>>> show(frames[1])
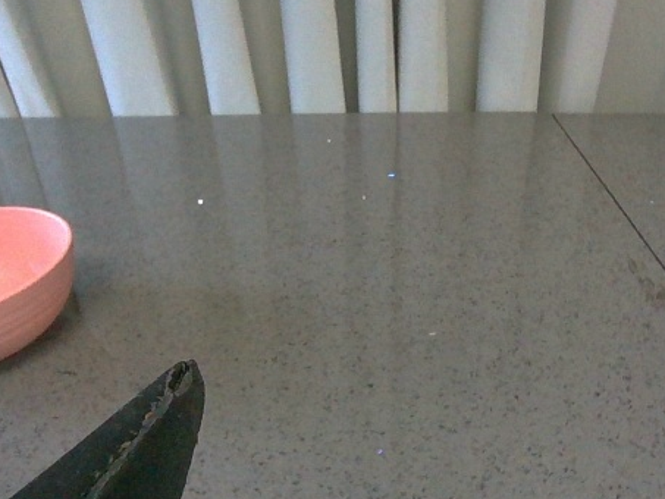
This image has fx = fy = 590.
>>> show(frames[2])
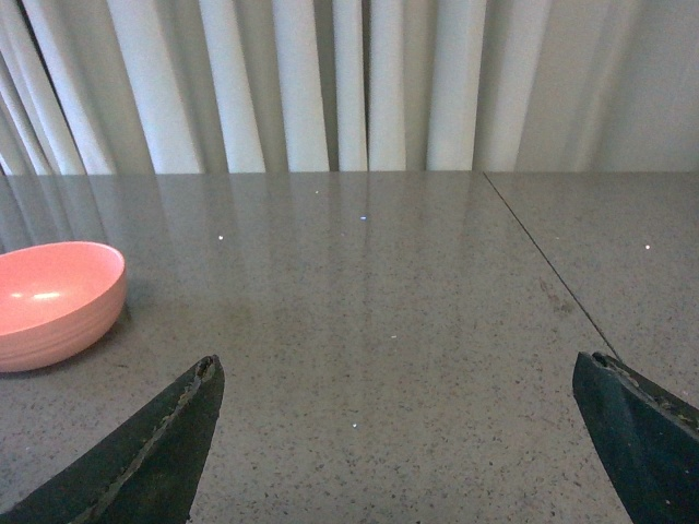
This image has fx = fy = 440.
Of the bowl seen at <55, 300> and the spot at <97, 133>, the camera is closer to the bowl seen at <55, 300>.
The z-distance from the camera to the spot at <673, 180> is 65.9 cm.
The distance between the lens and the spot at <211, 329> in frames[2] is 36.1 cm.
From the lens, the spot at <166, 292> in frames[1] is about 40.1 cm away.
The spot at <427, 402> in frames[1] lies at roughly 30.0 cm from the camera.
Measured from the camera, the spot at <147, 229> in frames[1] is 48.3 cm away.
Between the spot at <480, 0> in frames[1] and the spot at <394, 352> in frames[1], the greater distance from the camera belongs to the spot at <480, 0> in frames[1].
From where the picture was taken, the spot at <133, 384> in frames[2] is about 30.6 cm away.
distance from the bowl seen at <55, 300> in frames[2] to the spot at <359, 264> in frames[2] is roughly 27.9 cm
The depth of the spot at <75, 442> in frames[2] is 26.5 cm.
